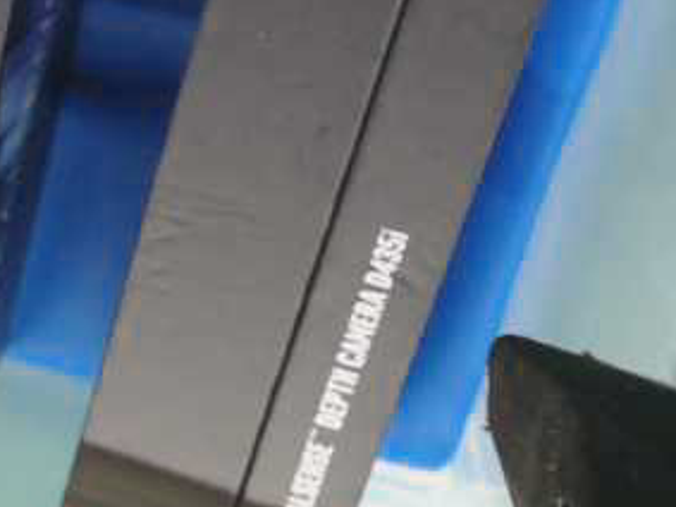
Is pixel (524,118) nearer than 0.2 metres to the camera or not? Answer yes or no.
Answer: No
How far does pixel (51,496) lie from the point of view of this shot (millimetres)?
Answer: Looks like 324 millimetres.
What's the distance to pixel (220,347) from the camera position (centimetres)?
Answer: I'd estimate 26.9 centimetres.
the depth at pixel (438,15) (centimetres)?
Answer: Depth: 24.9 centimetres.
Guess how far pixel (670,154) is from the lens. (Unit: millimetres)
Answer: Roughly 281 millimetres.
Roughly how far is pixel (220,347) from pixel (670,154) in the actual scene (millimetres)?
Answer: They're about 87 millimetres apart.
